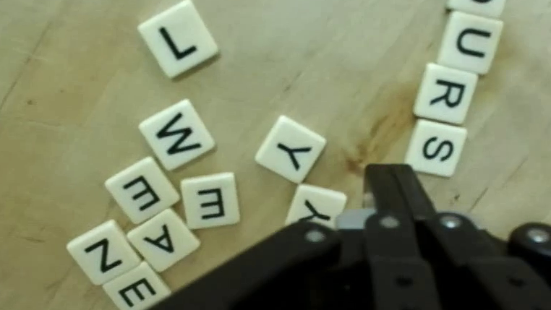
measured distance the point at <383, 4> to the loose jumble seen at <163, 239>:
110 millimetres
the loose jumble seen at <163, 239> depth value:
188 millimetres
the point at <168, 112> depth from viewpoint:
174 millimetres
